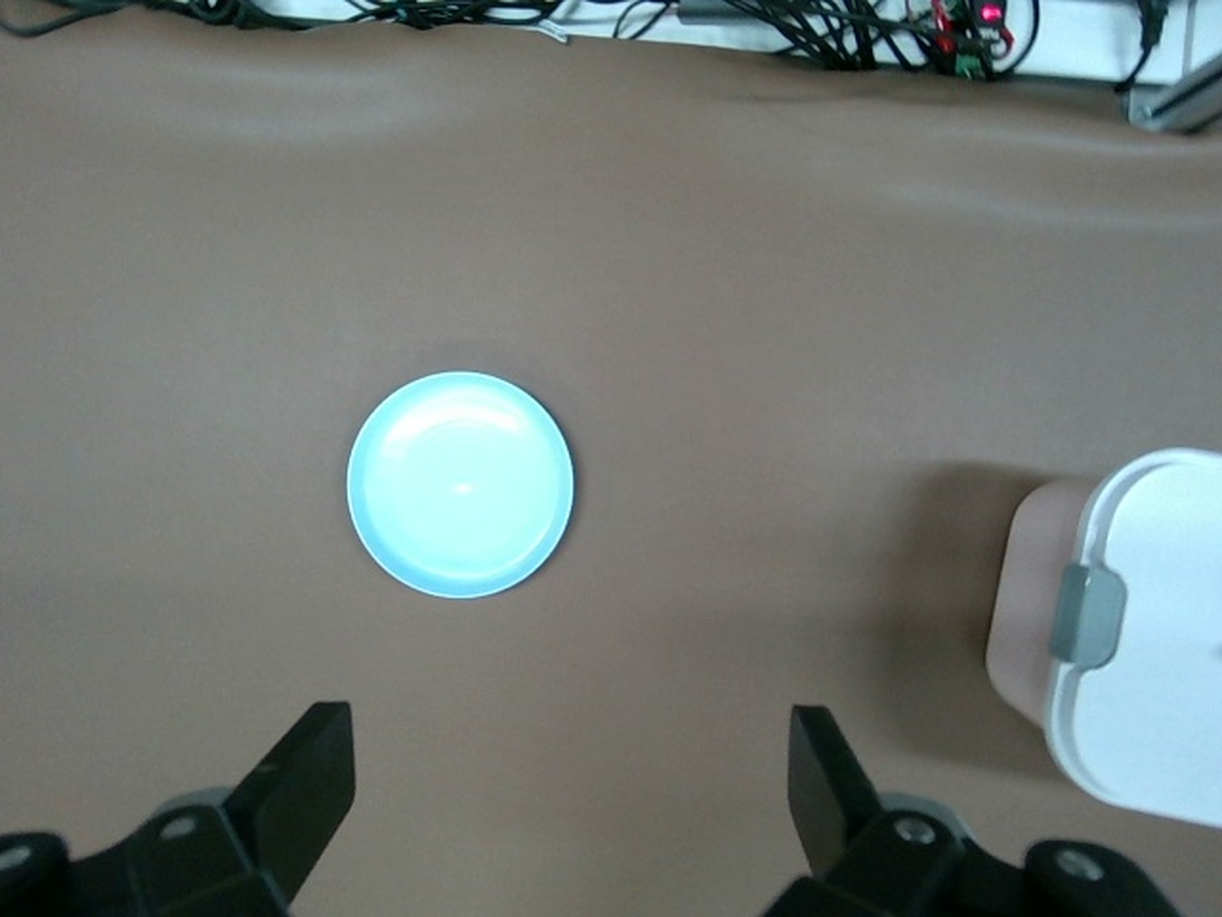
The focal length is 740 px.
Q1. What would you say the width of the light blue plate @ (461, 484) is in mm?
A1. 185 mm.

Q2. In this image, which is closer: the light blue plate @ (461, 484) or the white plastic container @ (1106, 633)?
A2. The white plastic container.

